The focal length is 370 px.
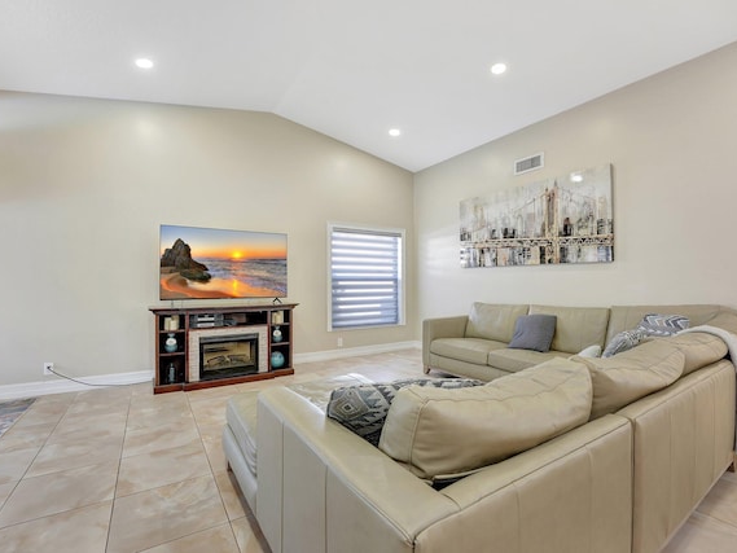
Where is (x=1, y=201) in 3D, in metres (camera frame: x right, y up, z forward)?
(-3.64, 0.75, 3.53)

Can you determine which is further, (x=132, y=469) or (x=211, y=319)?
(x=211, y=319)

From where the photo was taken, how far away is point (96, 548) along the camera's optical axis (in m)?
1.58

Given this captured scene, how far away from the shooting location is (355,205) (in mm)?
5547

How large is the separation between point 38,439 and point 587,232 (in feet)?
16.7

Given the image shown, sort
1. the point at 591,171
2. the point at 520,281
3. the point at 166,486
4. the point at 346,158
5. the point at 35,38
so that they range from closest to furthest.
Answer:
the point at 166,486 → the point at 35,38 → the point at 591,171 → the point at 520,281 → the point at 346,158

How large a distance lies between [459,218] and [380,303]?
1.77 m

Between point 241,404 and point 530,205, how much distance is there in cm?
377

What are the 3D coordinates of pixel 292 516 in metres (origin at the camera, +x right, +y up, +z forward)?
(-0.25, -0.78, 1.18)

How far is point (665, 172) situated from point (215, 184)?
4.69 m

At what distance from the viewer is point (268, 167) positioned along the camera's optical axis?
16.0ft

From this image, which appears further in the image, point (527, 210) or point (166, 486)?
point (527, 210)

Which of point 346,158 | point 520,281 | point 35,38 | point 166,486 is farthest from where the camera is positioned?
point 346,158

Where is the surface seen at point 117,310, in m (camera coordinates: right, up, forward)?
(-2.78, -0.37, 3.97)

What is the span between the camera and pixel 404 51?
3.36 meters

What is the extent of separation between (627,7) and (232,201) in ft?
13.7

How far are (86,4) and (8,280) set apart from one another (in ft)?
8.82

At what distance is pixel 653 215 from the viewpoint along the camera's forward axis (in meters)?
3.39

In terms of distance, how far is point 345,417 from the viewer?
3.81ft

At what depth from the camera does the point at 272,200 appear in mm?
4892

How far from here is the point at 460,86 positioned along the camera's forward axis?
12.3 feet

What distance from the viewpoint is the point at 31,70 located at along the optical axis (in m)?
3.31

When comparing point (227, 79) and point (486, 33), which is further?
point (227, 79)
